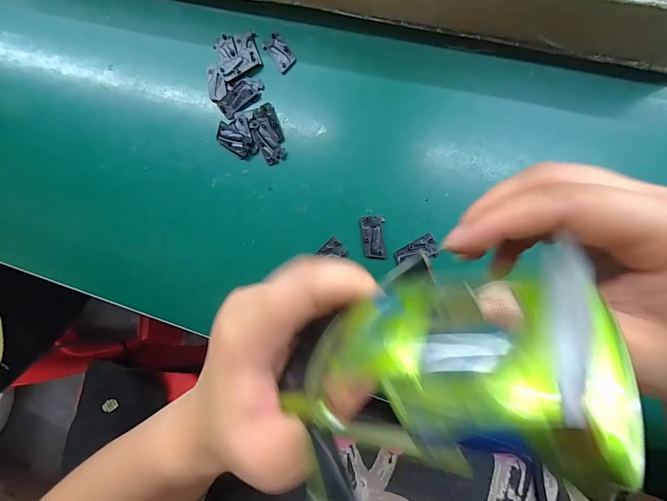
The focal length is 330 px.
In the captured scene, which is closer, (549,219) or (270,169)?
(549,219)

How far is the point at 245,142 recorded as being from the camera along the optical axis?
0.274m

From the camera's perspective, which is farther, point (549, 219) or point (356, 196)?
point (356, 196)

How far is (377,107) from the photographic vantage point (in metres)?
0.265

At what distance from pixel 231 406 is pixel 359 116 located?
0.748ft

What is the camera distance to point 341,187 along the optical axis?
26.7 cm

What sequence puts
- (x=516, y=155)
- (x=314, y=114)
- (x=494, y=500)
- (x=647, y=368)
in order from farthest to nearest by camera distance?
1. (x=314, y=114)
2. (x=516, y=155)
3. (x=494, y=500)
4. (x=647, y=368)

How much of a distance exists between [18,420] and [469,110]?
156.2cm

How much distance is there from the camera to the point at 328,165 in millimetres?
270

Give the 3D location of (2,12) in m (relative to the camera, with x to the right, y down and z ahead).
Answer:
(-0.322, -0.231, 0.318)

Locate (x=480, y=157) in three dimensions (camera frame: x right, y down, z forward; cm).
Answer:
(11.3, -7.1, 25.2)

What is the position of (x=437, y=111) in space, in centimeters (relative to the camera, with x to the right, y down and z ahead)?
(8.1, -10.9, 25.6)

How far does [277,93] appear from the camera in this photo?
0.912 ft

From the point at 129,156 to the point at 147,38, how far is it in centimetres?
11.2

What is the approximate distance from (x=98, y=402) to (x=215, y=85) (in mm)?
529

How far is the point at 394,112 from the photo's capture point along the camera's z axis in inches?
10.30

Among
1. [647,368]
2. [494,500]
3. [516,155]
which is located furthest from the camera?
[516,155]

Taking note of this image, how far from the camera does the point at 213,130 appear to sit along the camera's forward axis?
0.925ft

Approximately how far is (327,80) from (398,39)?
6.4 cm

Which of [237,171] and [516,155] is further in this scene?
[237,171]

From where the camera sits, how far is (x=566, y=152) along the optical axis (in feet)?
0.807

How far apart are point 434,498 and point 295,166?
0.251 m

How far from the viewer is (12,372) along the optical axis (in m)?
0.523
